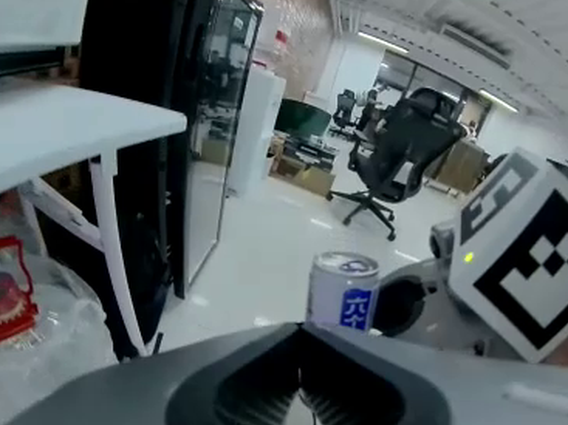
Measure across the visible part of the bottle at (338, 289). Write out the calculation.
True size ≈ 4.5 cm
Opposite edges: (308, 286), (377, 294)
Size in pixels = √((377 − 308)² + (294 − 286)²) = 69 px
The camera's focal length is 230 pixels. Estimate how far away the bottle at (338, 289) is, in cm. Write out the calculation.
Distance = focal length × true size / size in pixels = 230 × 4.5 / 69 = 15.0 cm
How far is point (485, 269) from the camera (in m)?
0.076
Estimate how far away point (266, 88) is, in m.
1.275
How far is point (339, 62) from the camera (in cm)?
422.0
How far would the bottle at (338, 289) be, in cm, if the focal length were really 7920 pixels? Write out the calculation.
Distance = focal length × true size / size in pixels = 7920 × 4.5 / 69 = 516.5 cm
